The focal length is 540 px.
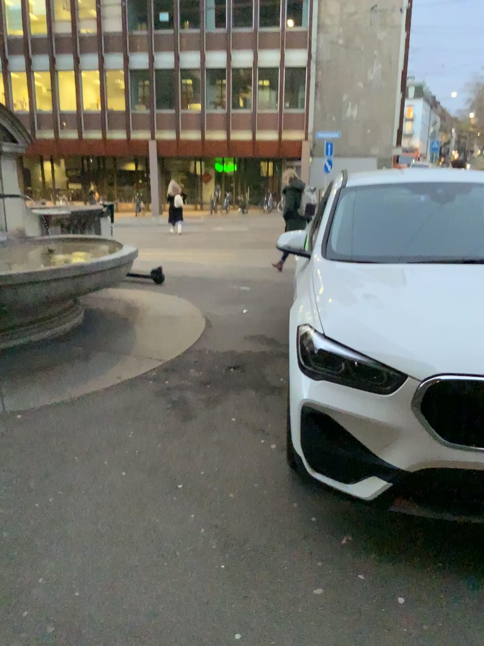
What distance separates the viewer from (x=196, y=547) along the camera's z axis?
2.20 metres

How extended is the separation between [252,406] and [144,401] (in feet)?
2.43

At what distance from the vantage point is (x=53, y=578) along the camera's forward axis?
2.02 meters

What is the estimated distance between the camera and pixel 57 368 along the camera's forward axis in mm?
4223

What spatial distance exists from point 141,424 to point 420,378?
1.90 metres

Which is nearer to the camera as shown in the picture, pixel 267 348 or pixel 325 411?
pixel 325 411

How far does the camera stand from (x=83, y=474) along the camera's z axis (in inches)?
108

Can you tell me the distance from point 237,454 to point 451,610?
1.35 meters

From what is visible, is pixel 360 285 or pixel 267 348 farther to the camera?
pixel 267 348

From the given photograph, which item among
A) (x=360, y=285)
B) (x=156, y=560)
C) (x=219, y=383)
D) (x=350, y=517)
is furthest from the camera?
(x=219, y=383)

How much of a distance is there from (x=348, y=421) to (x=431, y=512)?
0.46m

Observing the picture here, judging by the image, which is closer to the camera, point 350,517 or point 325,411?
point 325,411

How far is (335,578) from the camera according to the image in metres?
2.04

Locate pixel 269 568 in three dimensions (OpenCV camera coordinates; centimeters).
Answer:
(11, 98, 209)

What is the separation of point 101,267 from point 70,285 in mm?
358

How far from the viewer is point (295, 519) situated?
7.81ft

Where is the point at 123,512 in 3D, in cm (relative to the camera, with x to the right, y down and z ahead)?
(-53, 89, 243)

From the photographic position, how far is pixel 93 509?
244cm

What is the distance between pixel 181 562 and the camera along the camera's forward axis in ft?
6.94

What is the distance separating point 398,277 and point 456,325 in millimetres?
577

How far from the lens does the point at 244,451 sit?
2994mm

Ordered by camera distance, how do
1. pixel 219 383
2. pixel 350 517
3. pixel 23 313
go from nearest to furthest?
pixel 350 517
pixel 219 383
pixel 23 313

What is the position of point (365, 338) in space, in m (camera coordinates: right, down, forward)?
(0.50, 0.09, 2.17)
